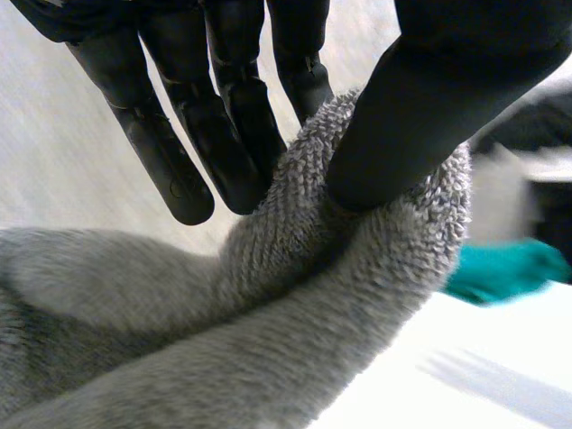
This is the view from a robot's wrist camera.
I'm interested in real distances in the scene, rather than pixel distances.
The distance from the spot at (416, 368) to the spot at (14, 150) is 61.9 cm.
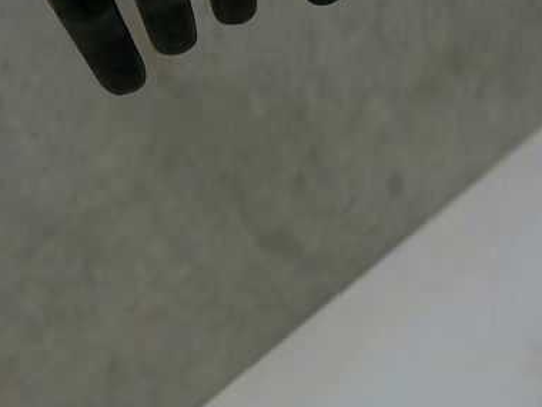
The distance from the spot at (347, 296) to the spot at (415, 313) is 17.4 cm.
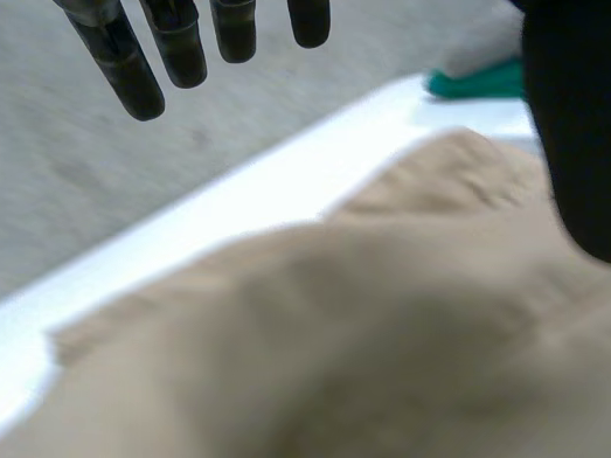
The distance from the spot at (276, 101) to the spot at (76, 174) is 33.3 cm.
